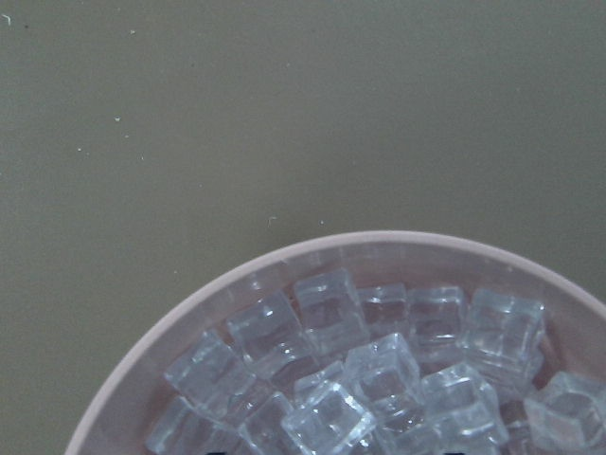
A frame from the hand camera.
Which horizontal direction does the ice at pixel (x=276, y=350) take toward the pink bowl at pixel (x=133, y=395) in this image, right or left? left
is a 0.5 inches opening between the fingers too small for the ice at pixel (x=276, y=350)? yes
